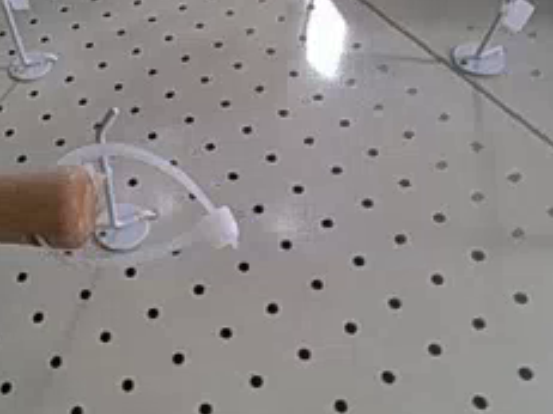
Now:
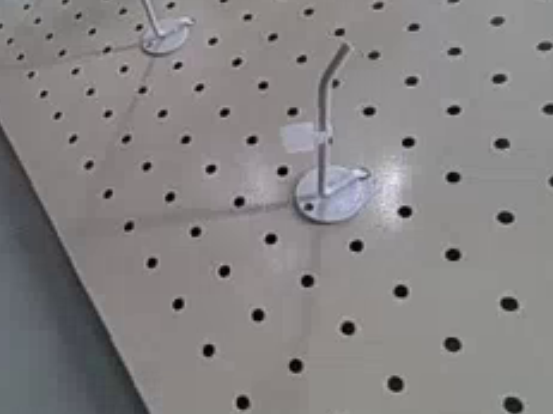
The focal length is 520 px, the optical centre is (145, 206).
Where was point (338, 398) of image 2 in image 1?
[82, 391]
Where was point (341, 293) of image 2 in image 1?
[108, 308]
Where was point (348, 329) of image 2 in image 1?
[105, 337]
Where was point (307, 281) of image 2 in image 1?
[85, 294]
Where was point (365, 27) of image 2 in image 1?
[190, 96]
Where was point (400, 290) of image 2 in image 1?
[153, 312]
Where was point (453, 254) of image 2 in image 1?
[199, 290]
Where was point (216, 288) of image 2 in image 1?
[11, 290]
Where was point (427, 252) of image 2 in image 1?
[180, 285]
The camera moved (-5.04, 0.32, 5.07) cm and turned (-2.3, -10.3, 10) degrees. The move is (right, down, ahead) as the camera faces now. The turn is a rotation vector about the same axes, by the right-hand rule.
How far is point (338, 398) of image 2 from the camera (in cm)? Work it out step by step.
Match in image 1: (82, 391)
Lens distortion: small
Corrected for the turn = (82, 391) rotated by (2.3, 10.3, -10) degrees = (206, 368)
Parallax in x = 206 - 338 = -132 px
Pixels from centre = 206 - 145 = 61 px
Depth = (focal length * move right - pixels from centre * move ahead) / parallax = (520 * (-5.04) - 61 * 5.07) / (-132) = (-2620.8 - 309.27) / (-132) = -2930.07 / (-132) = 22.2 cm
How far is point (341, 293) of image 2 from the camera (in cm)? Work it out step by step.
Match in image 1: (108, 308)
Lens distortion: small
Corrected for the turn = (108, 308) rotated by (2.3, 10.3, -10) degrees = (218, 284)
Parallax in x = 218 - 341 = -123 px
Pixels from centre = 218 - 145 = 73 px
Depth = (focal length * move right - pixels from centre * move ahead) / parallax = (520 * (-5.04) - 73 * 5.07) / (-123) = (-2620.8 - 370.11) / (-123) = -2990.91 / (-123) = 24.3 cm
